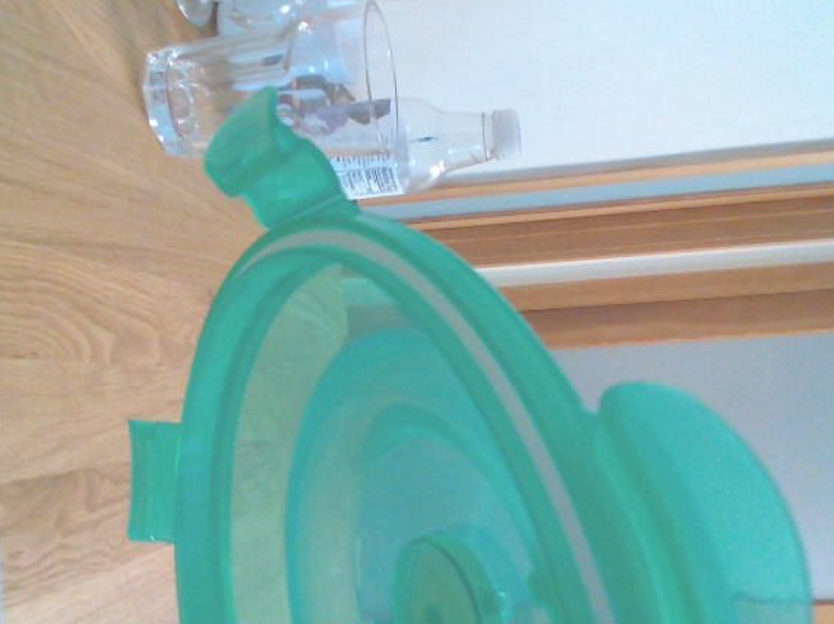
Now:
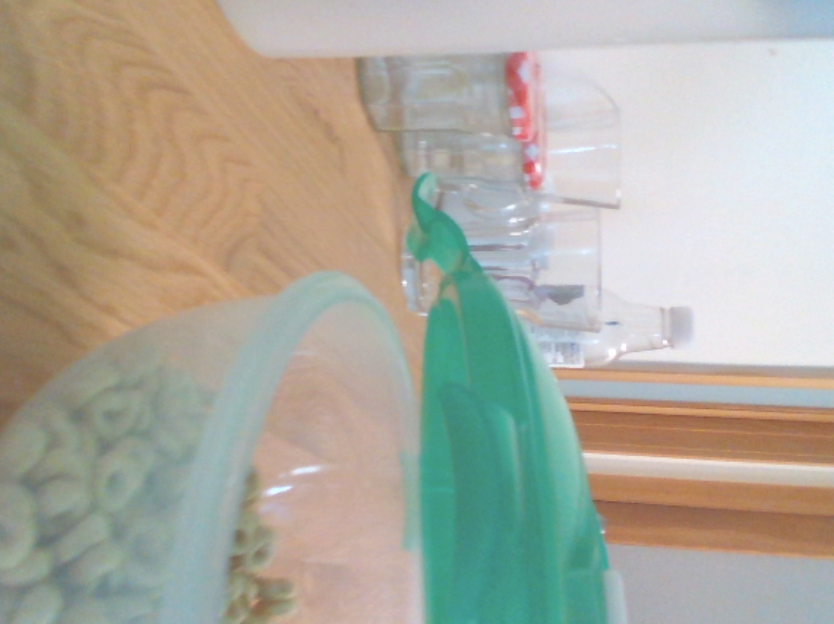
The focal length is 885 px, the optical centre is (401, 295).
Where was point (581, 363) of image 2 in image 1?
[400, 188]
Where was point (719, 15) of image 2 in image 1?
out of view
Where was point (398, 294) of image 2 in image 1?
[144, 137]
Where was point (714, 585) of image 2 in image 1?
[643, 376]
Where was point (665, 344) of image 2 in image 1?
[488, 155]
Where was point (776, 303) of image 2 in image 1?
[647, 88]
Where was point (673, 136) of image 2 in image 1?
out of view
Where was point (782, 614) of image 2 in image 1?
[709, 395]
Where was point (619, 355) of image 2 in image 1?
[444, 173]
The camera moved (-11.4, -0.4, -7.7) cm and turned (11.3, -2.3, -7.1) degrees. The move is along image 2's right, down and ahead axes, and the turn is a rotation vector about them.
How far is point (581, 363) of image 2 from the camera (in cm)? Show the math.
In image 1: (400, 188)
Lens distortion: small
Corrected for the turn = (400, 188) rotated by (-11.3, 2.3, 7.1) degrees = (438, 366)
Parallax in x = 438 - 581 = -143 px
Pixels from centre = 438 - 401 = 37 px
Depth = (focal length * move right - pixels from centre * move ahead) / parallax = (885 * (-11.4) - 37 * (-7.7)) / (-143) = (-10089 - (-284.9)) / (-143) = -9804.1 / (-143) = 68.6 cm
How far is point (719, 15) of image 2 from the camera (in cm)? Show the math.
In image 1: out of view, so can't triangulate
Depth by eye ≈ 27.2 cm
